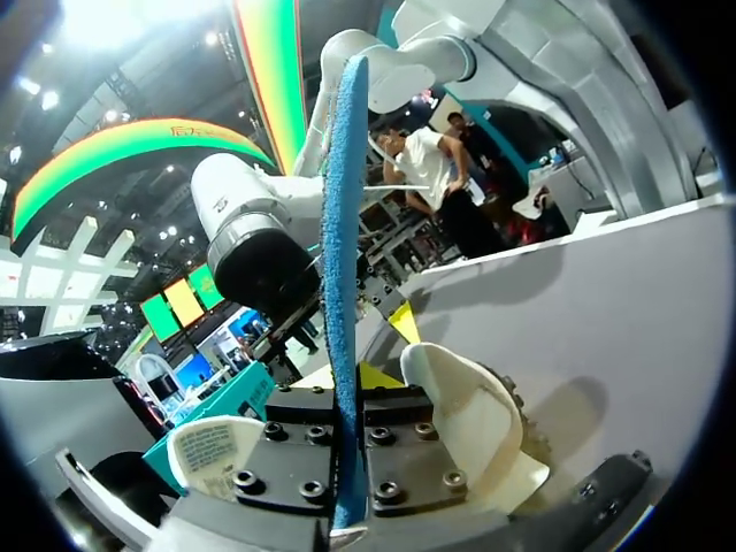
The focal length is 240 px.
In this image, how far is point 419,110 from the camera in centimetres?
479.4

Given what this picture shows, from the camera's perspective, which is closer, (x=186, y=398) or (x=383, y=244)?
(x=383, y=244)

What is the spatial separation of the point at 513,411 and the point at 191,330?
7301 millimetres

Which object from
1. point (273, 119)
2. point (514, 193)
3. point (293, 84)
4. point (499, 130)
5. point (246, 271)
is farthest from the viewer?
point (273, 119)

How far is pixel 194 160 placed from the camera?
3.718 meters

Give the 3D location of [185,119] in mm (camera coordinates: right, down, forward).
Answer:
(-3432, -3081, 3109)

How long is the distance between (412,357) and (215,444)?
11.6 centimetres

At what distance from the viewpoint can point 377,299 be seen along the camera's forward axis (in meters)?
0.181

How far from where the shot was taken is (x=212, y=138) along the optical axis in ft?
11.945

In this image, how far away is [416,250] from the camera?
2.565 meters

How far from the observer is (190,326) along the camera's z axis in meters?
5.459

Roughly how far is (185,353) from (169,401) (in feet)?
6.585

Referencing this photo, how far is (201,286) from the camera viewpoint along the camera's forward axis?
18.968 feet

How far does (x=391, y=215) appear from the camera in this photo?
2.452 meters

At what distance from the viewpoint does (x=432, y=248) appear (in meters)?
2.584

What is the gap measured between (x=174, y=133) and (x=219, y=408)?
16.748 feet

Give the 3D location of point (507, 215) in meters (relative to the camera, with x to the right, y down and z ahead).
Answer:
(1.750, -0.708, 2.445)

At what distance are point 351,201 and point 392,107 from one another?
423 mm

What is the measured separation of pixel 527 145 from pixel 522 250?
92.7 cm

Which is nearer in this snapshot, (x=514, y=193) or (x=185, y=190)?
(x=514, y=193)

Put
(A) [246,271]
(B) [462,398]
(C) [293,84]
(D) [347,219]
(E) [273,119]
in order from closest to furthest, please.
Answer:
(D) [347,219] → (B) [462,398] → (A) [246,271] → (C) [293,84] → (E) [273,119]

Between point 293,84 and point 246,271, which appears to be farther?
point 293,84

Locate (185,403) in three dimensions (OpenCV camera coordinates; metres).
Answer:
(-3.583, 2.627, 3.535)
